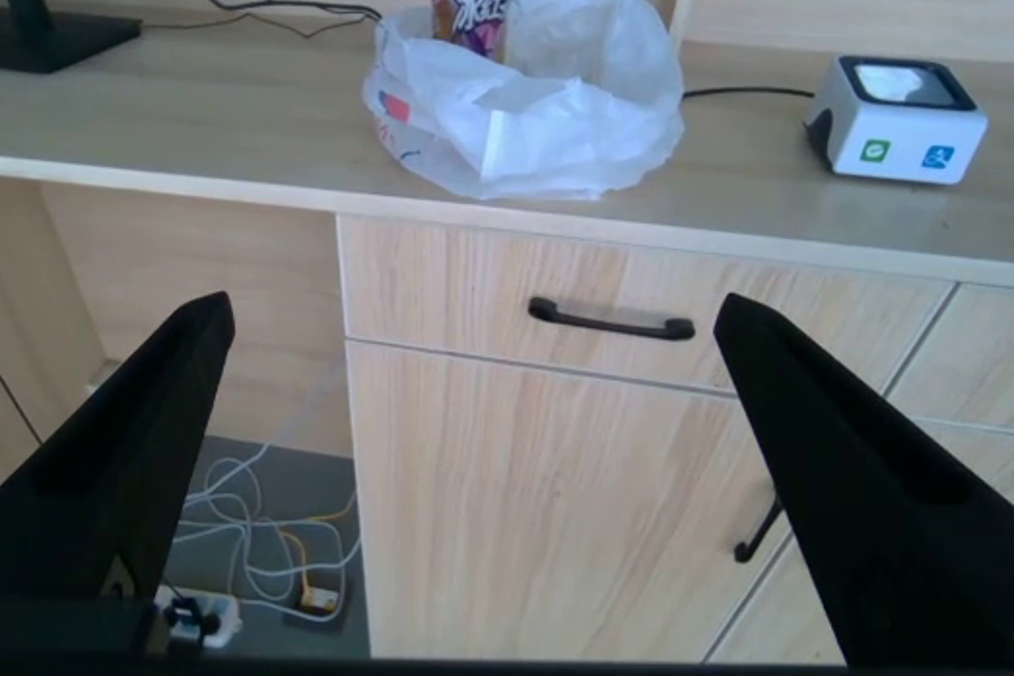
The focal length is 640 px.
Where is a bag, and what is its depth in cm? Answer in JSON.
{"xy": [552, 125], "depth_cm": 36.4}
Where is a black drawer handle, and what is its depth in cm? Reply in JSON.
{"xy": [676, 329], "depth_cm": 45.1}
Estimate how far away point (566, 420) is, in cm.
53.9
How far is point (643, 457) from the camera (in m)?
0.548
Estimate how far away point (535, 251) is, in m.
0.444
